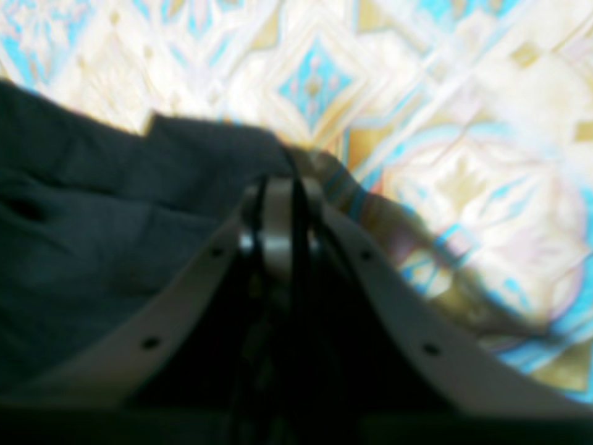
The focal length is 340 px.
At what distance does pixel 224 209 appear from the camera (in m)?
0.150

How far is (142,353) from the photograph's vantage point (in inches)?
2.26

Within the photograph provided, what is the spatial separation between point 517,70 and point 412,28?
0.135 feet

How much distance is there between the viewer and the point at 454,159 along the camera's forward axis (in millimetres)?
127

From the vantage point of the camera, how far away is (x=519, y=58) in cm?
12.0

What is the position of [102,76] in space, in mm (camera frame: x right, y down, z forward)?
(-110, -83, 189)

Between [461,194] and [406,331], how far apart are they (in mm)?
80

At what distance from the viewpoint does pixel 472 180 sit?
0.126 meters

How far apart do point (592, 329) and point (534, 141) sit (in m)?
0.066

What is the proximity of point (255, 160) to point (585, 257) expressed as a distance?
126 mm

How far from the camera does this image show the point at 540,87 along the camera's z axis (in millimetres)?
118

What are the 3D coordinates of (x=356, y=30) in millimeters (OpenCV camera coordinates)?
(24, -79, 139)

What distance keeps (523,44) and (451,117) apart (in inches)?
1.29

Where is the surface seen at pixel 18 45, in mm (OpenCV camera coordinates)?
(-183, -116, 215)

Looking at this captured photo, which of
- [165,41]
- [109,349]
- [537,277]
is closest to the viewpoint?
[109,349]

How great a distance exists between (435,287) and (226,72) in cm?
13.3

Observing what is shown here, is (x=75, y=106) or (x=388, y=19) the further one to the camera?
(x=75, y=106)

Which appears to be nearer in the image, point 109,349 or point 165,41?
point 109,349

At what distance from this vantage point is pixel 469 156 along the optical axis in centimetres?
12.6

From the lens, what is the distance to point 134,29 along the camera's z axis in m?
0.180

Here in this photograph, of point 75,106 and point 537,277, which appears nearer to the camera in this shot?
point 537,277

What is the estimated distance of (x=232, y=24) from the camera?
0.159 metres

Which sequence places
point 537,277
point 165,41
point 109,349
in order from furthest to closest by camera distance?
point 165,41 > point 537,277 > point 109,349
